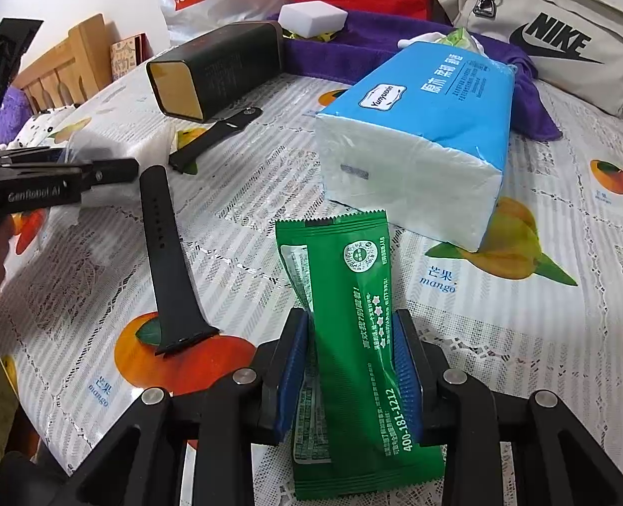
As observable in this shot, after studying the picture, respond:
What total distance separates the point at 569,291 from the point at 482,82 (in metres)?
0.127

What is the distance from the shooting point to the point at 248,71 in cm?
25.4

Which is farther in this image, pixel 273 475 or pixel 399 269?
pixel 399 269

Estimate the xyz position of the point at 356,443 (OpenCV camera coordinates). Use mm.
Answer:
(14, 68, 94)

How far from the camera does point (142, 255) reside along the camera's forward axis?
0.528 ft

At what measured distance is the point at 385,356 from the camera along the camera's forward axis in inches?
4.30

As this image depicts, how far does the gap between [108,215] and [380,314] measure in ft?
0.632

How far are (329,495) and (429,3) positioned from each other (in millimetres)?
556

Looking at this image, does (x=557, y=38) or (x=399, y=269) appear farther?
(x=557, y=38)

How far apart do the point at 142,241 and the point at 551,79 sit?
0.502 m

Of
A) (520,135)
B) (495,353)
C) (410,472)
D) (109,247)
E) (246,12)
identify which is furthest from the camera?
(246,12)

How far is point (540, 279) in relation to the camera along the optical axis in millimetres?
125

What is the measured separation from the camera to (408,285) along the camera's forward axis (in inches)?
5.26

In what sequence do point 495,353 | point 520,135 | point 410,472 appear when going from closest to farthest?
point 410,472 → point 495,353 → point 520,135

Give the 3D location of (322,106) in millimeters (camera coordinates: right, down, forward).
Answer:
(7, -125, 242)

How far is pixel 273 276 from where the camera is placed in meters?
0.144

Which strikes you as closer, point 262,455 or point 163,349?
point 262,455

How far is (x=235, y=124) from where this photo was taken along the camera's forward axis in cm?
23.3

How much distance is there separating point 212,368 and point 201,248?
66 millimetres

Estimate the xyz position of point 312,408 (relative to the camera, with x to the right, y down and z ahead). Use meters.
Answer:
(-0.001, 0.058, 0.105)

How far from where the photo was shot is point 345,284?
12.8 centimetres

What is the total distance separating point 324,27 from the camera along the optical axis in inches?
11.67
